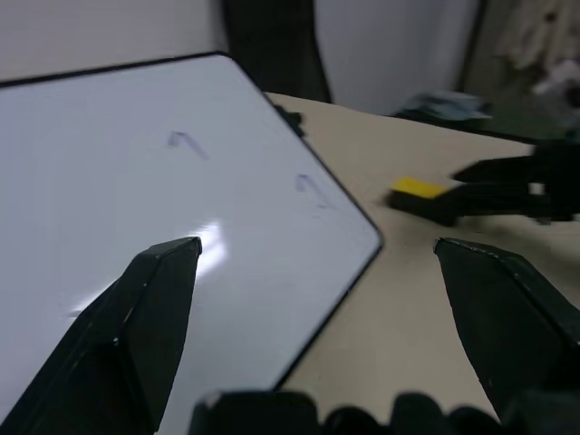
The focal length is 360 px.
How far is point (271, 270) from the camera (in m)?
0.203
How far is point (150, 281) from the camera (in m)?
0.070
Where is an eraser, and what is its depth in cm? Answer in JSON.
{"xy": [419, 188], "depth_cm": 32.9}
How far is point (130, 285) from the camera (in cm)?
6.9
